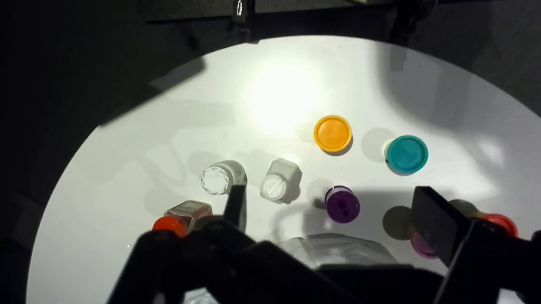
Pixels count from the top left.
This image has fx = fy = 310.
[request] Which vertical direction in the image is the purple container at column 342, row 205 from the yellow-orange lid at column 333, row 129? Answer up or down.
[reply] down
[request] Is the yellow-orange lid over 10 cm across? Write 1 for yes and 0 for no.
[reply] 0
